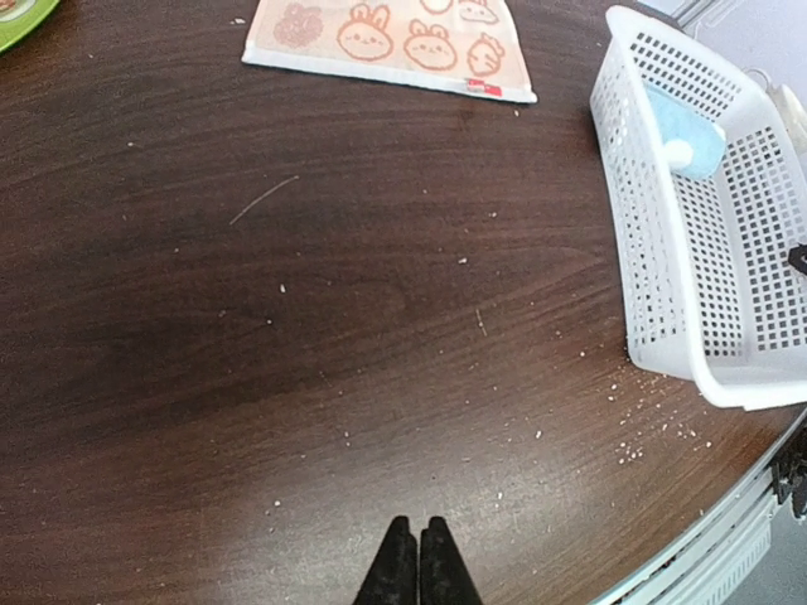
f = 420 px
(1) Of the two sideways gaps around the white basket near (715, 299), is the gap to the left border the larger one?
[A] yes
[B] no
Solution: A
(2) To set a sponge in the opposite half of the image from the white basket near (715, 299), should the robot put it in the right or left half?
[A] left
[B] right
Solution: A
